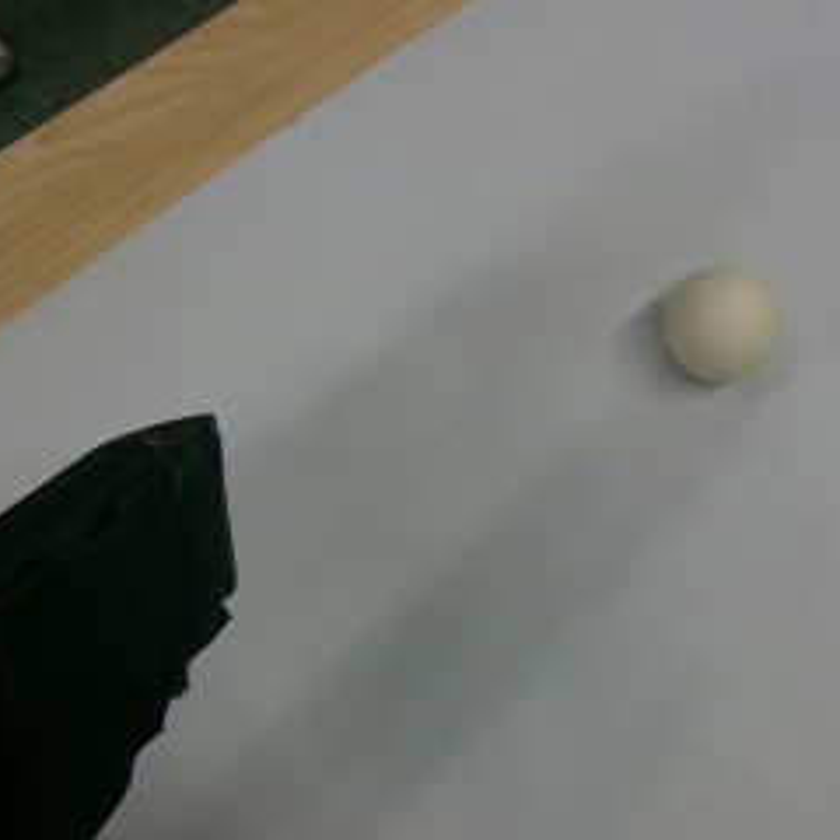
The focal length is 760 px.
Before I do anything, I need to know how wide the ball at column 722, row 323 is. Say it as you would aloud. four centimetres
